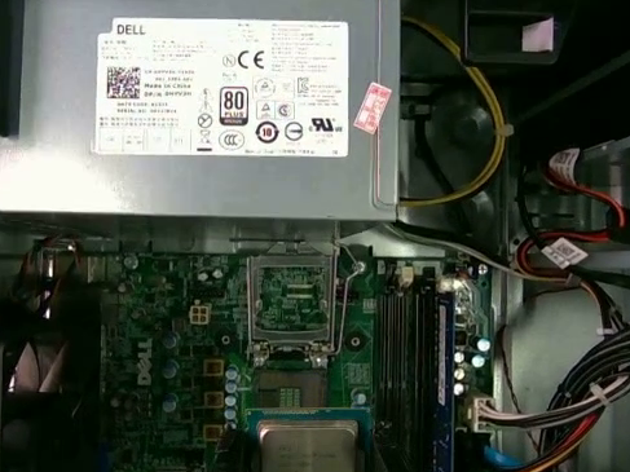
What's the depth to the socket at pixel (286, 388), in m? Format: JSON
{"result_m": 0.292}
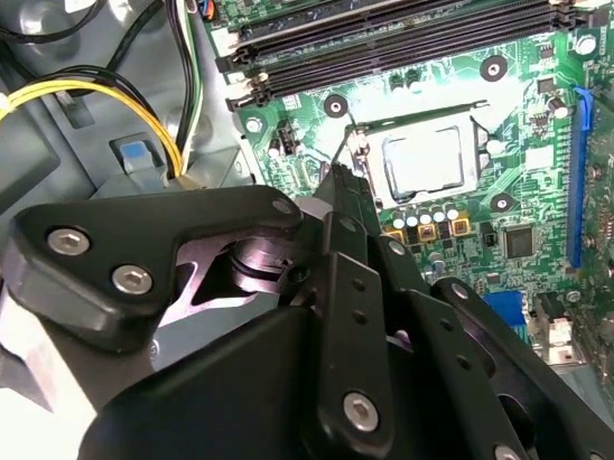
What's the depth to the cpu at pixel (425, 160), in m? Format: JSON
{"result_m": 0.227}
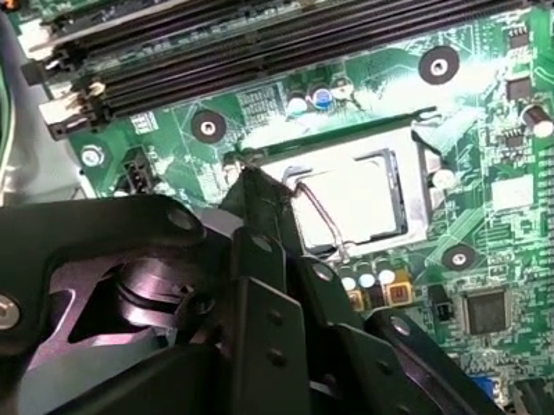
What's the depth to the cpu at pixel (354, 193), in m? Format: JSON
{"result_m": 0.196}
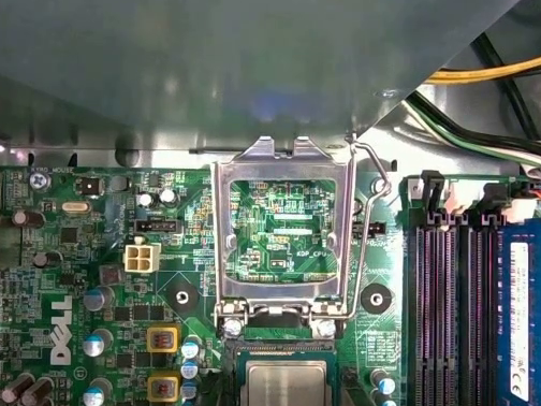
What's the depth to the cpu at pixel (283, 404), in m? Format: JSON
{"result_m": 0.154}
